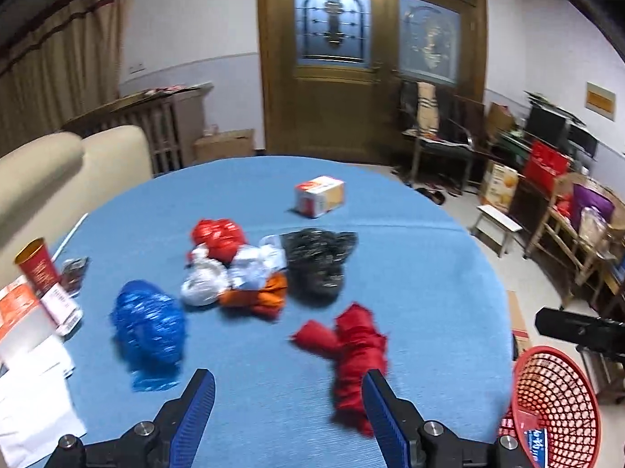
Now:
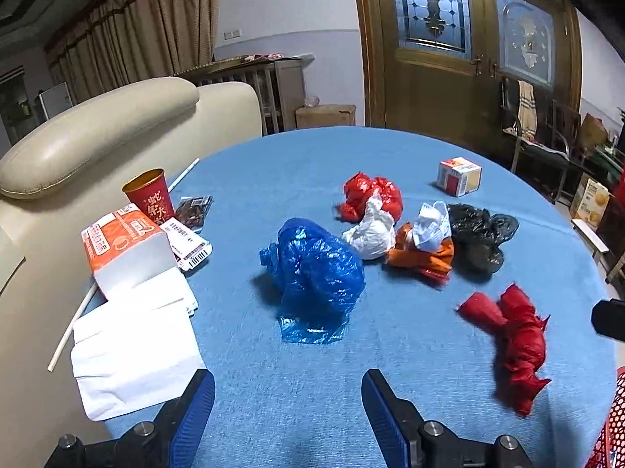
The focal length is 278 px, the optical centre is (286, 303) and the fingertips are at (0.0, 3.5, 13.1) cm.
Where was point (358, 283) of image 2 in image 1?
[176, 336]
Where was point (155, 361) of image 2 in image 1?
[44, 417]
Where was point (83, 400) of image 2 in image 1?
[3, 454]
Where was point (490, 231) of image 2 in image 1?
[326, 254]
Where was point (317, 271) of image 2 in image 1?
[141, 331]
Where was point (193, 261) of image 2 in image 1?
[69, 326]
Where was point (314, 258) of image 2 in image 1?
[137, 320]
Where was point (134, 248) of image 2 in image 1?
[19, 323]
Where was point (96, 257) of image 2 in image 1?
out of view
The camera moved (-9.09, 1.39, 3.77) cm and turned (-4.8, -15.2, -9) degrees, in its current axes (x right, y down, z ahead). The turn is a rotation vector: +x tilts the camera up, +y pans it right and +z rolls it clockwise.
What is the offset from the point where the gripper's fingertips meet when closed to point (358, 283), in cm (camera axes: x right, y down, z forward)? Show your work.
Match in image 1: (176, 336)
Lens distortion: too large to triangulate
Estimated depth ≈ 21.6 cm
Right of the camera ≈ 5.8 cm
Down from the camera ≈ -1.5 cm
Offset = (right, down, depth) - fingertips = (5.8, -1.5, 21.6) - (0.0, 3.5, 13.1) = (5.8, -5.0, 8.5) cm
Between the fingers? no
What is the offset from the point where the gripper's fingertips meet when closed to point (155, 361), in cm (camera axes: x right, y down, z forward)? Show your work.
Match in image 1: (44, 417)
Lens distortion: too large to triangulate
Estimated depth ≈ 21.2 cm
Right of the camera ≈ -11.0 cm
Down from the camera ≈ 4.9 cm
Offset = (right, down, depth) - fingertips = (-11.0, 4.9, 21.2) - (0.0, 3.5, 13.1) = (-11.0, 1.4, 8.1) cm
Between the fingers? no
